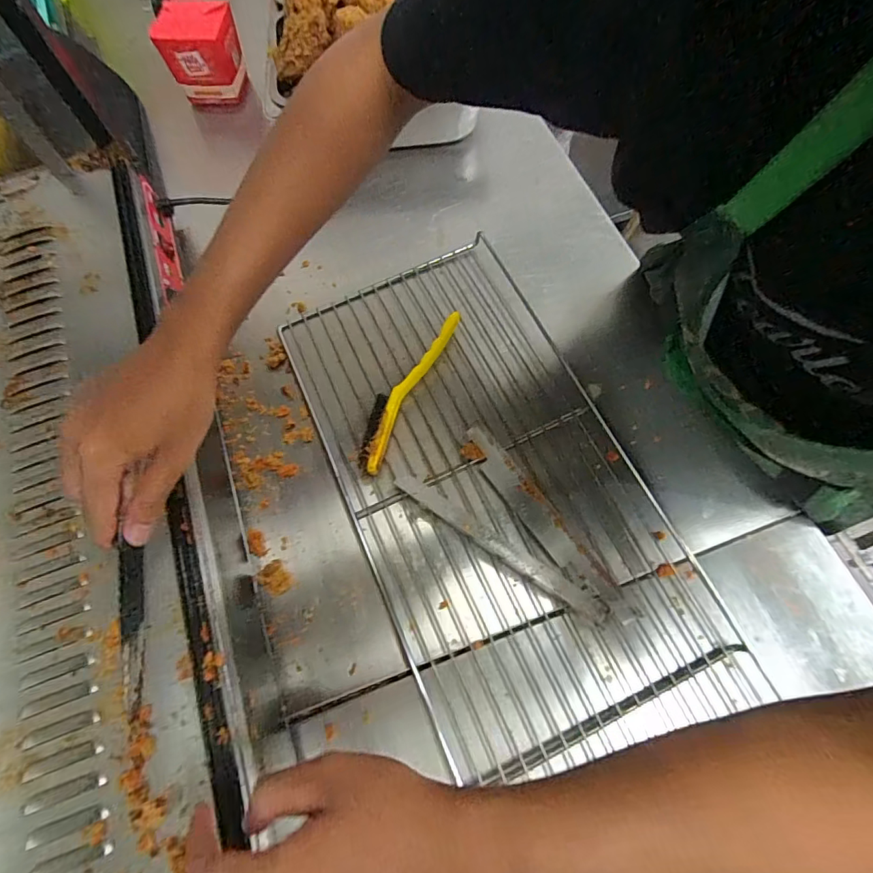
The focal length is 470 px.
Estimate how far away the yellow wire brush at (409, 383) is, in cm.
55.7
